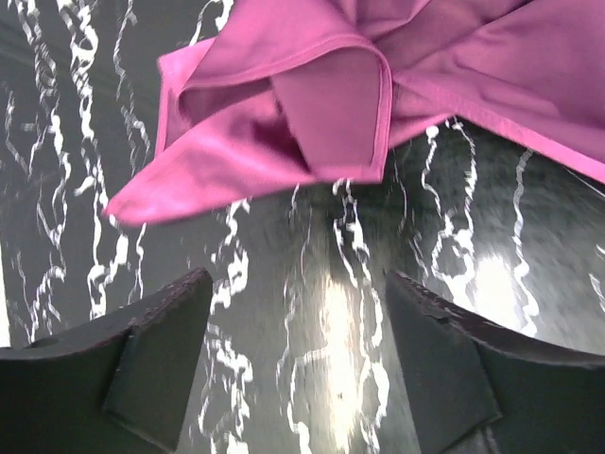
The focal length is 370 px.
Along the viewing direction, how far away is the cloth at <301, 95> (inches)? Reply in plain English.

The camera sees the cloth at <301, 95> at a depth of 8.5 inches.

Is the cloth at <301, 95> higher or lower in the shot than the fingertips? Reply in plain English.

In the shot, the cloth at <301, 95> appears higher than the fingertips.

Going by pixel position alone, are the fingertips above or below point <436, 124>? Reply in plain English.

In the shot, the fingertips are below point <436, 124>.

